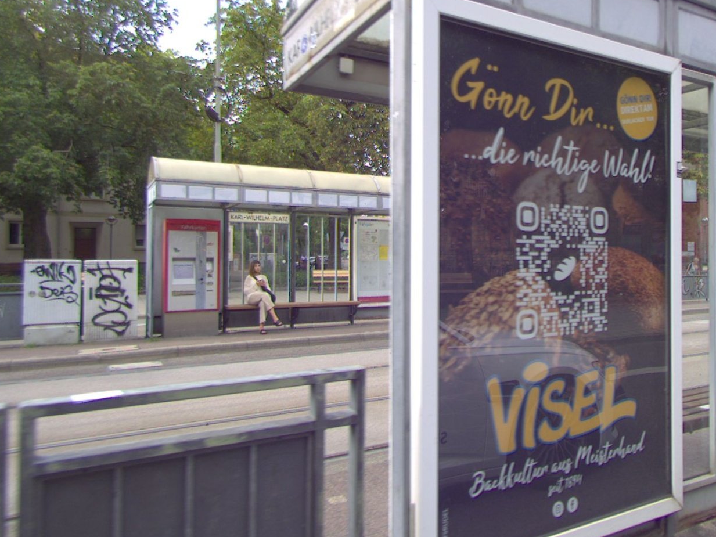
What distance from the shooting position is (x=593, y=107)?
2.12 metres

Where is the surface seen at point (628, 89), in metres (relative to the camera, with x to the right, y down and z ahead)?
(1.11, -0.71, 2.21)

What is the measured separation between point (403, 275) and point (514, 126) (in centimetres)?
74

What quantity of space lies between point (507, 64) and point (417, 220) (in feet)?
2.21

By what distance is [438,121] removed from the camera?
183cm

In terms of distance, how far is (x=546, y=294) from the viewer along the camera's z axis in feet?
6.85

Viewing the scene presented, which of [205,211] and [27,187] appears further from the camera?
[27,187]

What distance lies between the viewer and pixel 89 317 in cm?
1004

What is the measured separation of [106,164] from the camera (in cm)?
1956

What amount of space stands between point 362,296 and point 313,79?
9.37 metres

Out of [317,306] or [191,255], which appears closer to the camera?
[191,255]

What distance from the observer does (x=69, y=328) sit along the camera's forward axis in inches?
392

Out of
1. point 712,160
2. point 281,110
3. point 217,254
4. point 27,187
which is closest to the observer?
point 712,160

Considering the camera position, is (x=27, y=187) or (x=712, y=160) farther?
(x=27, y=187)

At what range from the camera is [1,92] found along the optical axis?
18.8 m

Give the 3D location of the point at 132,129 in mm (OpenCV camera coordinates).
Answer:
(-8285, -4982, 22330)

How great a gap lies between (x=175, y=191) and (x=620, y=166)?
8981 mm

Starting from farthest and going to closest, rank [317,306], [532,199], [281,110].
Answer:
[281,110]
[317,306]
[532,199]

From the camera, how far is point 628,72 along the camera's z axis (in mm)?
2201

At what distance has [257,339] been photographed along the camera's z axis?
9.39 metres

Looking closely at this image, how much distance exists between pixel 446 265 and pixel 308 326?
8.25m

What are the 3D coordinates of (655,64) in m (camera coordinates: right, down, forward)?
(1.22, -0.81, 2.19)

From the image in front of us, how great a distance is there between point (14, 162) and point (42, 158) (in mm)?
727
